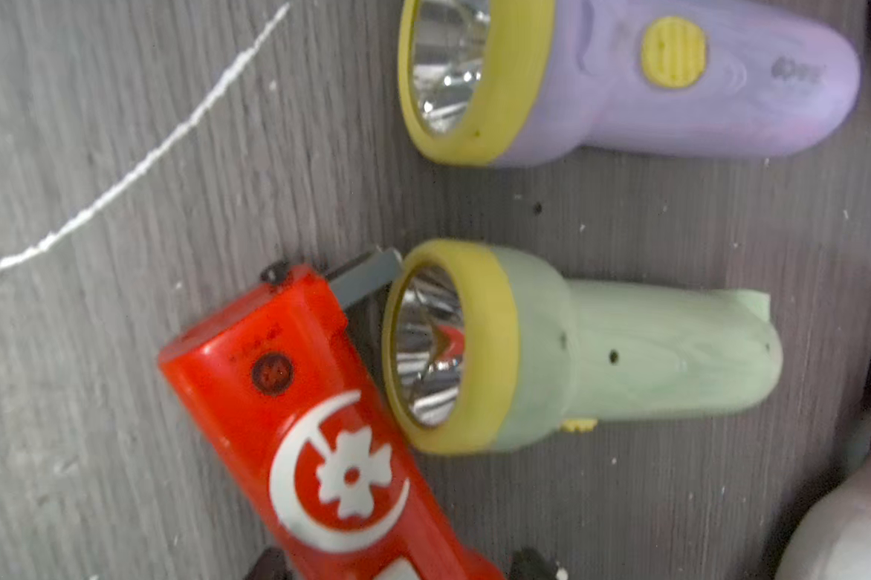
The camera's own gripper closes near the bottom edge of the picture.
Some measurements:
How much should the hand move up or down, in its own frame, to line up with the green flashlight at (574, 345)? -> 3.3 cm up
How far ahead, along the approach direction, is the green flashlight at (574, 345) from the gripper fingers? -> roughly 2.4 cm
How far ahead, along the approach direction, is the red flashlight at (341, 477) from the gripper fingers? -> roughly 0.8 cm
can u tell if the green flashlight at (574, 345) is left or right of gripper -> right
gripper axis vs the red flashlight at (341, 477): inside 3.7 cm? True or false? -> true
